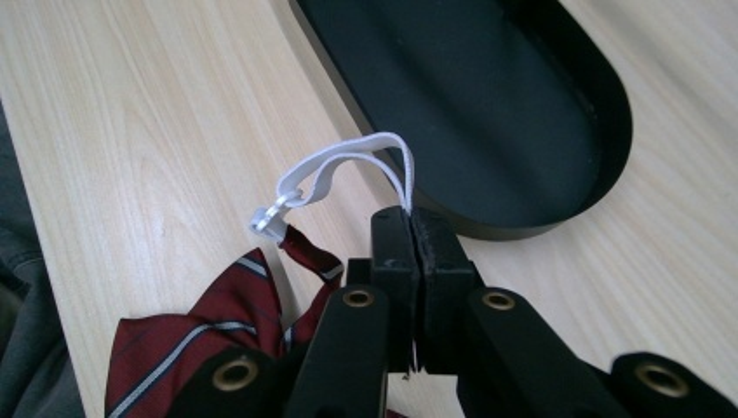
hey which is further back, pixel (700, 60) or pixel (220, 162) Answer: pixel (700, 60)
Taking 4 inches as the threshold, is pixel (126, 114) beyond it from the camera? True or false? Answer: true
So how far away from us is pixel (75, 148) in this picture, in inches? Answer: 9.4 inches
what depth is pixel (138, 37) at
Measure in inches. Answer: 10.5 inches
Measure pixel (683, 227) to pixel (75, 148), straight line. Measure in inches. Answer: 15.2 inches
Is pixel (683, 227) less than 4 inches out from the lens? True or false? Answer: false
At what distance from the camera does pixel (268, 47) appear, in inches? Answer: 10.6 inches
